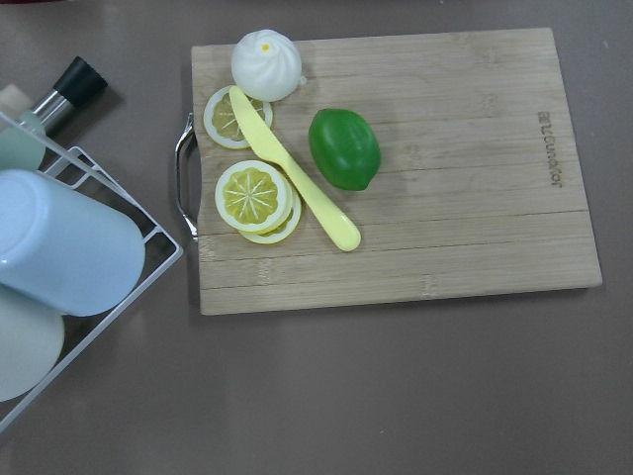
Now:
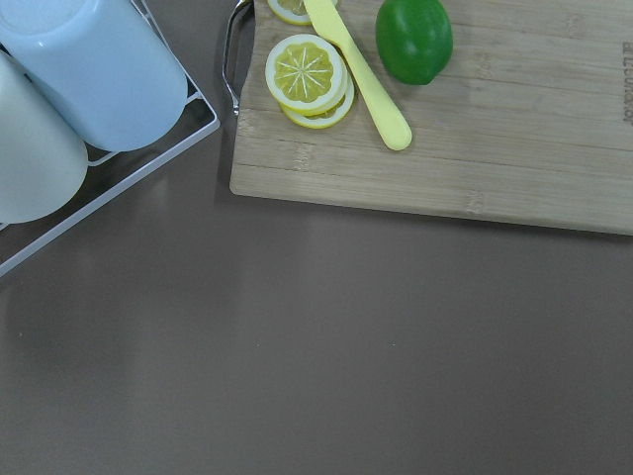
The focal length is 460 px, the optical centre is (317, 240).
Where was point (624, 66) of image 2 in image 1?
[543, 134]
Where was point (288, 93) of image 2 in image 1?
[239, 218]
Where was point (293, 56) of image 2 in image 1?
[238, 183]
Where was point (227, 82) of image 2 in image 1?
[183, 212]
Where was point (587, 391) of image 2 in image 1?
[567, 446]
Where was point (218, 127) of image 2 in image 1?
[181, 254]
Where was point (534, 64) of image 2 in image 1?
[461, 147]
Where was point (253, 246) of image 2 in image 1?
[231, 362]
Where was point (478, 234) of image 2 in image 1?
[438, 312]
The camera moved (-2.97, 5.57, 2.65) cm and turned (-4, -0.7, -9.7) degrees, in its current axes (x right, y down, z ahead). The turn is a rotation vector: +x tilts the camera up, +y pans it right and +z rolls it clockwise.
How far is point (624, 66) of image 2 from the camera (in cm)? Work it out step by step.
Match in image 1: (543, 134)
Lens distortion: small
Without the rotation = (543, 134) rotated by (4, 0.7, 9.7) degrees = (571, 140)
Shift in y = 140 - 66 = 74 px
Pixels from centre = 140 - 240 = -100 px
Depth = (focal length · move down - pixels from centre · move ahead) / shift = (460 · 5.57 - (-100) · 2.65) / 74 = (2562.2 - (-265)) / 74 = 2827.2 / 74 = 38.2 cm
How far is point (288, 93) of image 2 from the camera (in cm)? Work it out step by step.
Match in image 1: (239, 218)
Lens distortion: small
Without the rotation = (239, 218) rotated by (4, 0.7, 9.7) degrees = (252, 173)
Shift in y = 173 - 93 = 80 px
Pixels from centre = 173 - 240 = -67 px
Depth = (focal length · move down - pixels from centre · move ahead) / shift = (460 · 5.57 - (-67) · 2.65) / 80 = (2562.2 - (-177.55)) / 80 = 2739.75 / 80 = 34.2 cm
